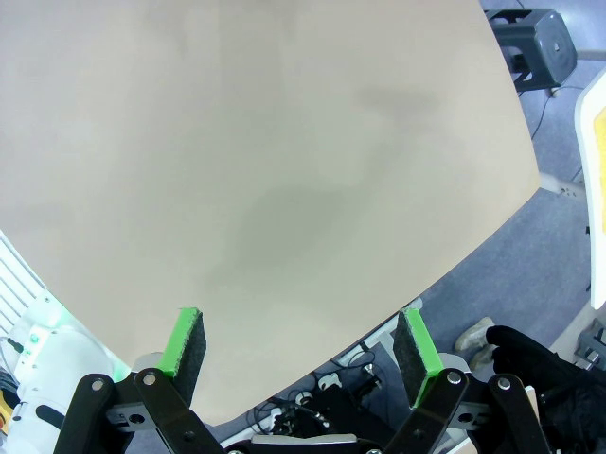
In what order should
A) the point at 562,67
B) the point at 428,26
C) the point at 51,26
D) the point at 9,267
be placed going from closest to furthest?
the point at 51,26
the point at 428,26
the point at 9,267
the point at 562,67

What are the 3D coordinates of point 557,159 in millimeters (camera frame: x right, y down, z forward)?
(1464, -434, 1578)

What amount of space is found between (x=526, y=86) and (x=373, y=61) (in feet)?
3.812

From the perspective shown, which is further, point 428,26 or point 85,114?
point 428,26

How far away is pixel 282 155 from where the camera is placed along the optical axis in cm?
32.2

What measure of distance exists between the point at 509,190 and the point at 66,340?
2.239 feet

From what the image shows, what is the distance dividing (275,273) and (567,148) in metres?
2.095

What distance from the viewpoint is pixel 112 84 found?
256 millimetres

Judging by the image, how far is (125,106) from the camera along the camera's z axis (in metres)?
0.266

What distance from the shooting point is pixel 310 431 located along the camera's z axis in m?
1.381

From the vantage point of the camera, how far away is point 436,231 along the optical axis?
398mm

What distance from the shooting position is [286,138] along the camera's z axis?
317mm

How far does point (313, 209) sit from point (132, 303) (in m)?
0.218

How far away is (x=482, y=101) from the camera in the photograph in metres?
0.357

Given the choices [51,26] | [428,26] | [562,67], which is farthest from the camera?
[562,67]

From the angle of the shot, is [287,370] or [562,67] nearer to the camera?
[287,370]

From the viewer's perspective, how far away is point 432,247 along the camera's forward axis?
40.4 centimetres

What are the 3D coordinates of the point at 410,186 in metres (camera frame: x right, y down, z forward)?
(0.117, -0.053, 0.369)

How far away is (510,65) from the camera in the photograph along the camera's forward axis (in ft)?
4.173

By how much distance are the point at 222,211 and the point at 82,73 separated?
0.195m

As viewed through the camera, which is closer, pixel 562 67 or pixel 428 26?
pixel 428 26

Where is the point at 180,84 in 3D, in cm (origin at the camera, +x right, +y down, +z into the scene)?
(-11.2, -13.4, 27.4)

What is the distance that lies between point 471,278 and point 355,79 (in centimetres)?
161.7
